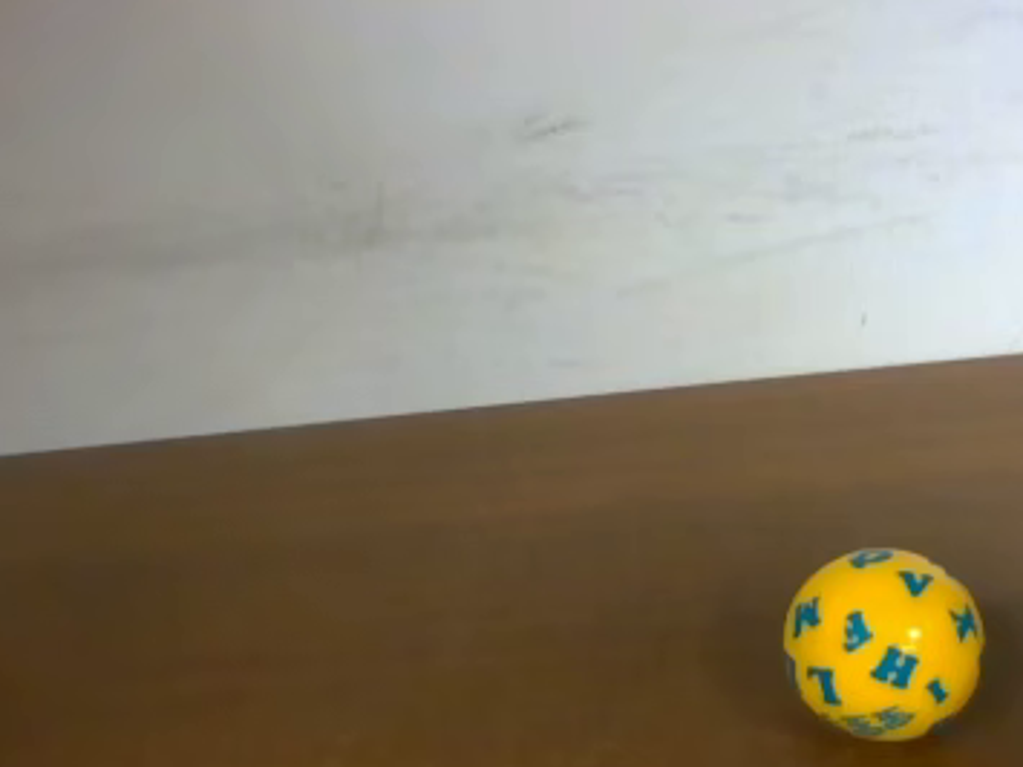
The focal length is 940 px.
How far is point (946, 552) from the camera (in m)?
0.435
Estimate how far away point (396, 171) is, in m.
0.580
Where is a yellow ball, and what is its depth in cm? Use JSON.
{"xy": [880, 632], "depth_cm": 31.4}
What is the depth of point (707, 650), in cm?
39.5
